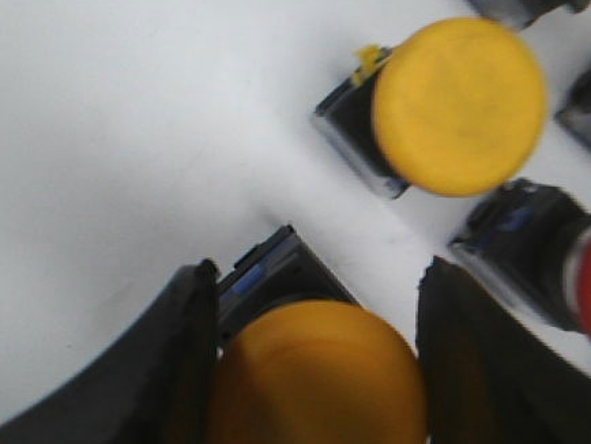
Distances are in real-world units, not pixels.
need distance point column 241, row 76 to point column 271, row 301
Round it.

0.08 meters

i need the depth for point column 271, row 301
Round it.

0.16 meters

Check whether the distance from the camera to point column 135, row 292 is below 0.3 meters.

yes

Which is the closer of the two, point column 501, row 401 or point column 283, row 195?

point column 501, row 401

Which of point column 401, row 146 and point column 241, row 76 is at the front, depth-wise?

point column 401, row 146

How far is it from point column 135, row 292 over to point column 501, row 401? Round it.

0.14 meters

